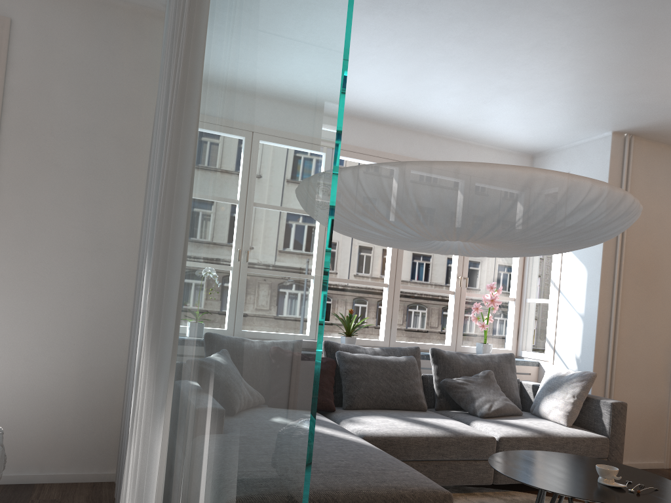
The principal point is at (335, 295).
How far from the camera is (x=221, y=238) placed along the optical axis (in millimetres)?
1576

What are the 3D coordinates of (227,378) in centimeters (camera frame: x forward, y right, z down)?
(133, -25, 19)

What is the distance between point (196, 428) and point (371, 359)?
2.64 m

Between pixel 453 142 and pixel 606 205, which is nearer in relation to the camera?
pixel 606 205

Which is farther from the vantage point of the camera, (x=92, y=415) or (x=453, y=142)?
(x=453, y=142)

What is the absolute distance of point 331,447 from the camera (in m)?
2.85

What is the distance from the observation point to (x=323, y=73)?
0.89m

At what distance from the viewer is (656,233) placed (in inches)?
196

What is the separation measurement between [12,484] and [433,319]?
51.3 meters

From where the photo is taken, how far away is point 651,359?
4975 mm

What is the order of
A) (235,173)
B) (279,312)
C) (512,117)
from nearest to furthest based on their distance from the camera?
(279,312) < (235,173) < (512,117)

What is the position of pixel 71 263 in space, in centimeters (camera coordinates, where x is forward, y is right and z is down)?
(330, -150, -18)

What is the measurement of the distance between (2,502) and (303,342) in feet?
9.22

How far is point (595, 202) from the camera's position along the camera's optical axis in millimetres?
2013

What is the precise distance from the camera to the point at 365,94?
4465mm

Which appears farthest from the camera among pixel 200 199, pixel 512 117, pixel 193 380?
pixel 512 117

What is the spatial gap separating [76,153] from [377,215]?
2020mm

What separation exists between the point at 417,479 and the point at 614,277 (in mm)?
3141

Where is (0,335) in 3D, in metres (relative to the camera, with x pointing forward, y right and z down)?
(3.17, -1.83, 0.22)

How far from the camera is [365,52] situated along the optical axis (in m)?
3.73

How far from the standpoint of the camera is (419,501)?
2.36 metres

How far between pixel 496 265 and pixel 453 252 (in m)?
52.1

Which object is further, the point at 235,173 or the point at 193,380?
the point at 193,380
